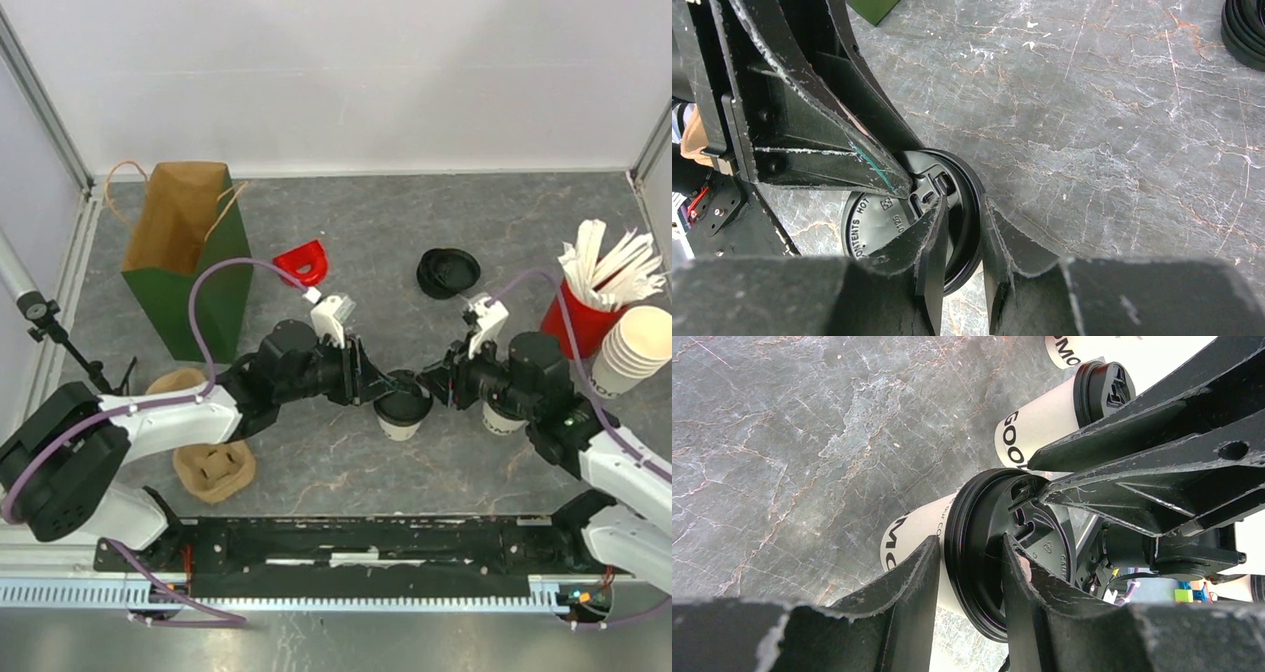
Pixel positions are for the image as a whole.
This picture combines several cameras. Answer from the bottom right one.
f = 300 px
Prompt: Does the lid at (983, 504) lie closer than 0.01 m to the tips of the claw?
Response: no

